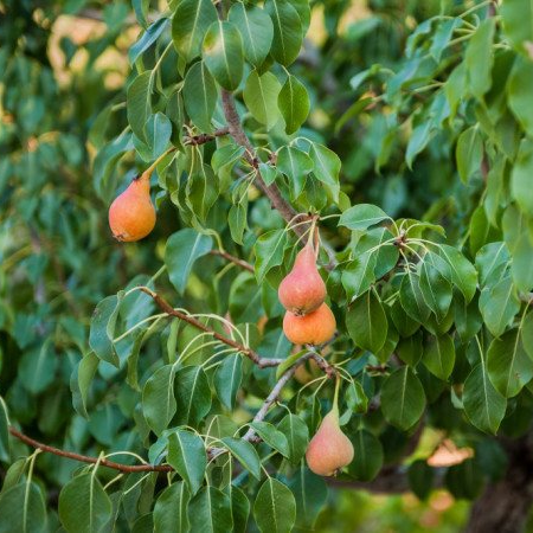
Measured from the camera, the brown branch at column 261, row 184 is 5 ft away.
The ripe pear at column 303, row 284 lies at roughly 4 ft from the camera.
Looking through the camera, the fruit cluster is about 4 ft away.
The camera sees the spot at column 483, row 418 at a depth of 4 ft.
